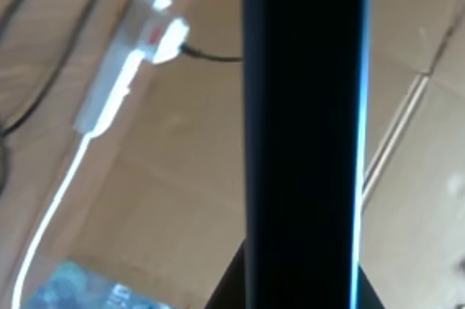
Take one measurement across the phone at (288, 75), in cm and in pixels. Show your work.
Physical span ≈ 1.2 cm
Endpoints: (244, 75), (365, 75)
Span in pixels = 365 - 244 = 121 px
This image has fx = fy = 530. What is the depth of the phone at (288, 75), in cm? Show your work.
Depth = focal length · physical span / span in pixels = 530 · 1.2 / 121 = 5.3 cm
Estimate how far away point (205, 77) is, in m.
0.960
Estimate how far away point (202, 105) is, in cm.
96.5
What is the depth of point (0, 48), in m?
0.306
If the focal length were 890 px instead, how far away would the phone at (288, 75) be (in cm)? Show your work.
Depth = focal length · physical span / span in pixels = 890 · 1.2 / 121 = 8.8 cm
